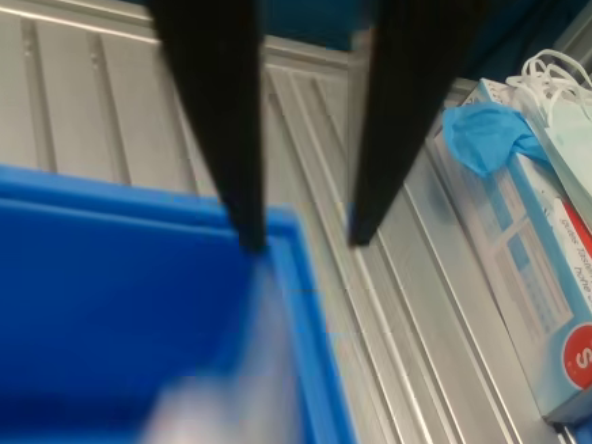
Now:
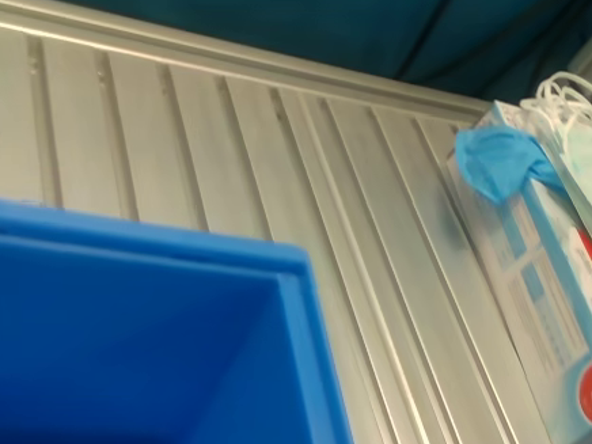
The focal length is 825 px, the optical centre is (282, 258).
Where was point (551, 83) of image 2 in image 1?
[537, 60]
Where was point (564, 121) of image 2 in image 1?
[549, 97]
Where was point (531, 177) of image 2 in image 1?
[517, 151]
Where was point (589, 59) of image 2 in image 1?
[574, 37]
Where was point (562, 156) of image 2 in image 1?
[547, 130]
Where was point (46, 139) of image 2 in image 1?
[42, 118]
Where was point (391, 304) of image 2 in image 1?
[381, 276]
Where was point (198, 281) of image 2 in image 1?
[191, 243]
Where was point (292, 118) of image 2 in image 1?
[282, 97]
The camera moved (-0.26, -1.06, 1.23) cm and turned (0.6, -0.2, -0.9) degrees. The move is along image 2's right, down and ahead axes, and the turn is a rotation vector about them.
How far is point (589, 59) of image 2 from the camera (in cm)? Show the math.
Same point in image 1: (574, 37)
Lens distortion: small
With the camera's turn undone = (574, 37) rotated by (-0.6, 0.2, 0.9) degrees = (580, 51)
Shift in x = 580 - 589 = -9 px, too small to triangulate
Depth by eye: about 65.6 cm
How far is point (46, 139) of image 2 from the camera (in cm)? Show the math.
Same point in image 1: (42, 118)
Lens distortion: small
With the camera's turn undone = (42, 118) rotated by (-0.6, 0.2, 0.9) degrees = (48, 123)
Shift in y = 123 - 139 = -16 px
Pixels from centre = 123 - 258 = -135 px
Depth = (focal length * move down - pixels from centre * move ahead) / shift = (825 * (-1.06) - (-135) * 1.23) / (-16) = (-874.5 - (-166.05)) / (-16) = -708.45 / (-16) = 44.3 cm
